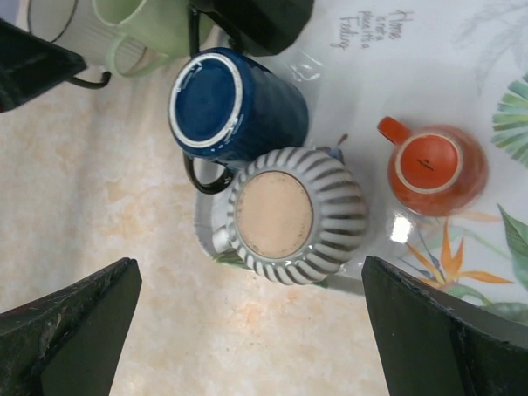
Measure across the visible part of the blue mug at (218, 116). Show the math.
Real size: about 9.5 cm
Opposite edges: (176, 140), (283, 81)
Apparent size = sqrt((283 - 176)^2 + (140 - 81)^2) = 122 px
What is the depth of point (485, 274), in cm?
25.7
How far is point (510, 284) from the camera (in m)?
0.250
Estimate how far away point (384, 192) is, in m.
0.294
